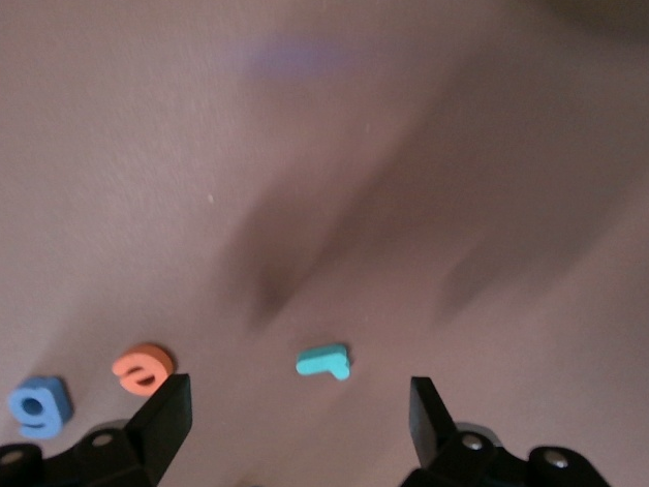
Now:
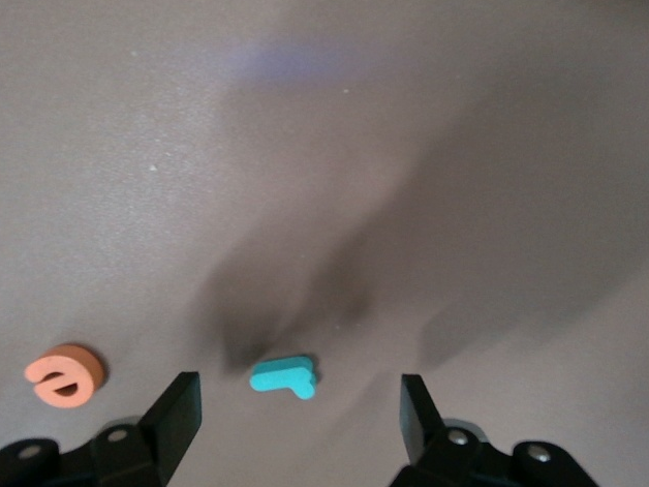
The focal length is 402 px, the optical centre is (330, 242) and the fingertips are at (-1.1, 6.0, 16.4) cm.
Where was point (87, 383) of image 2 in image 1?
[161, 374]
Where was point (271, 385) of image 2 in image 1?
[313, 369]
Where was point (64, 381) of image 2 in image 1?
[143, 373]
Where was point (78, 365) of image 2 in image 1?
[153, 360]
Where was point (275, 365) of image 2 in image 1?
[316, 352]
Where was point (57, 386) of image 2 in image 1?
[138, 378]
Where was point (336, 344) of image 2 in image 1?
[365, 332]
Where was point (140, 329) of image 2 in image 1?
[198, 326]
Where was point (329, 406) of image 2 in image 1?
[361, 384]
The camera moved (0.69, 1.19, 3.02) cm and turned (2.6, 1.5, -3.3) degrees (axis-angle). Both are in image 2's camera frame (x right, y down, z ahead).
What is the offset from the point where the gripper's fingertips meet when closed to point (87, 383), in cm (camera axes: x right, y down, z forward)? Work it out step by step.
Match in image 1: (161, 374)
Lens distortion: small
Without the rotation = (161, 374) rotated by (-2.6, -1.5, 3.3) degrees = (138, 386)
Parallax in x = 138 - 87 = 51 px
Pixels from centre = 138 - 330 = -192 px
Depth = (focal length · move right - pixels from centre · move ahead) / parallax = (402 · 0.69 - (-192) · 3.02) / 51 = (277.38 - (-579.84)) / 51 = 857.22 / 51 = 16.8 cm
Right of the camera ≈ -10.3 cm
Down from the camera ≈ 6.0 cm
From the fingertips = (right, down, depth) - fingertips = (-10.3, 6.0, 16.8) - (-1.1, 6.0, 16.4) = (-9.2, 0.0, 0.4) cm
Would closing now pinch that exact spot? no
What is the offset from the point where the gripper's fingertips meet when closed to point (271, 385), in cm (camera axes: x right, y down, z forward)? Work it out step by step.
Match in image 1: (313, 369)
Lens distortion: small
Without the rotation = (313, 369) rotated by (-2.6, -1.5, 3.3) degrees = (294, 388)
Parallax in x = 294 - 271 = 23 px
Pixels from centre = 294 - 330 = -36 px
Depth = (focal length · move right - pixels from centre · move ahead) / parallax = (402 · 0.69 - (-36) · 3.02) / 23 = (277.38 - (-108.72)) / 23 = 386.1 / 23 = 16.8 cm
Right of the camera = (x - centre x) · depth / focal length = (271 - 330) · 16.8 / 402 = -2.5 cm
Down from the camera = (y - centre y) · depth / focal length = (385 - 242) · 16.8 / 402 = 6.0 cm
From the fingertips = (right, down, depth) - fingertips = (-2.5, 6.0, 16.8) - (-1.1, 6.0, 16.4) = (-1.4, 0.0, 0.4) cm
Would closing now pinch that exact spot? yes
